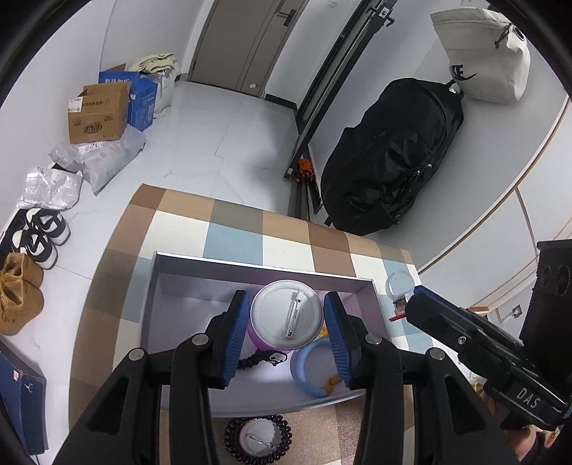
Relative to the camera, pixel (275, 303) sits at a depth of 123mm.
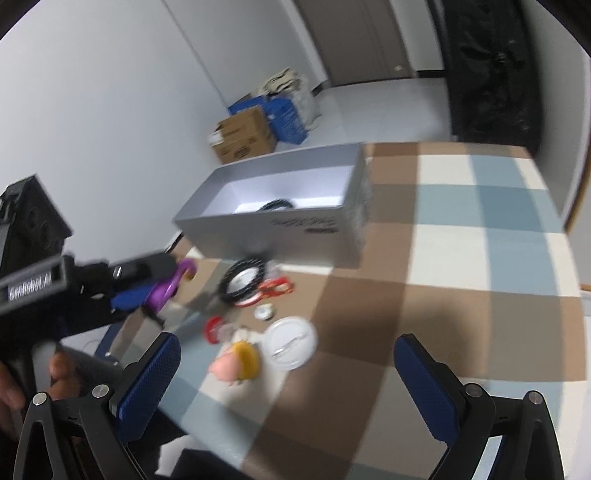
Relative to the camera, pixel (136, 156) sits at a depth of 876mm.
